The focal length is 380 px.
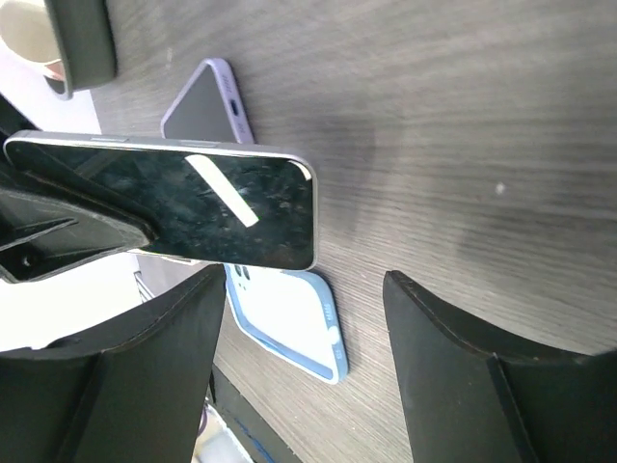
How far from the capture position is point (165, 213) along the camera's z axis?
0.18 meters

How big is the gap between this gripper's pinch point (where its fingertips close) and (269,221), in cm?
3.5

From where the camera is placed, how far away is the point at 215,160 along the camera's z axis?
155 millimetres

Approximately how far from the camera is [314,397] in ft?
0.96

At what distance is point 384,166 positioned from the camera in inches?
6.66

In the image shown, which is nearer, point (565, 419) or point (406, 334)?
point (565, 419)

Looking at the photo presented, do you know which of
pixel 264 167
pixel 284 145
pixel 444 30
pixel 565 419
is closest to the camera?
pixel 565 419

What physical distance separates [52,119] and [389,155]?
0.73 m

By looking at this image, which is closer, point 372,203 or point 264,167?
point 264,167

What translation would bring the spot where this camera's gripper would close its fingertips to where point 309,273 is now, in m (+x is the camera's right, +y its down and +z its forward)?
(0.003, 0.009, 0.089)

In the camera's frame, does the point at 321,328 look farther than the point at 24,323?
No

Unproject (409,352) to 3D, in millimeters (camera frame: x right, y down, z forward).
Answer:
(29, 36, 110)

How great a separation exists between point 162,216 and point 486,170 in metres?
0.14

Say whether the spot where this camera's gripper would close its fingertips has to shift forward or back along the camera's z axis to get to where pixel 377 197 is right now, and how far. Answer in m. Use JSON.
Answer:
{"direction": "forward", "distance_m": 0.028}

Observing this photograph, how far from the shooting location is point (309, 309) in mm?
252

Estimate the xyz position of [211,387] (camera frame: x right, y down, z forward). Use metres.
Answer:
(-0.139, 0.221, 0.532)

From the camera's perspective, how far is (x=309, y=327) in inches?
10.22

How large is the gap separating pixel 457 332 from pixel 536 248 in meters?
0.06

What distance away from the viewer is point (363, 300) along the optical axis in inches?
8.22

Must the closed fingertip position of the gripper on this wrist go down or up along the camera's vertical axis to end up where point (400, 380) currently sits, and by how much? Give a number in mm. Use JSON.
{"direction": "down", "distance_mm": 30}

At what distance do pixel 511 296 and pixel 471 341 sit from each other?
7.4 centimetres

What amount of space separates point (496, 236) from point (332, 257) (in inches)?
4.02

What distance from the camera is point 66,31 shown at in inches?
15.95

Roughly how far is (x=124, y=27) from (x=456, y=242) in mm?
422

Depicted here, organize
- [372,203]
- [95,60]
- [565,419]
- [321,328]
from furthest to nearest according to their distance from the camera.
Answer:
[95,60] > [321,328] > [372,203] > [565,419]

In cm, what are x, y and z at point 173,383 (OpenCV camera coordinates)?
(-3.4, 3.8, 9.4)

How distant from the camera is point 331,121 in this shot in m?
0.19
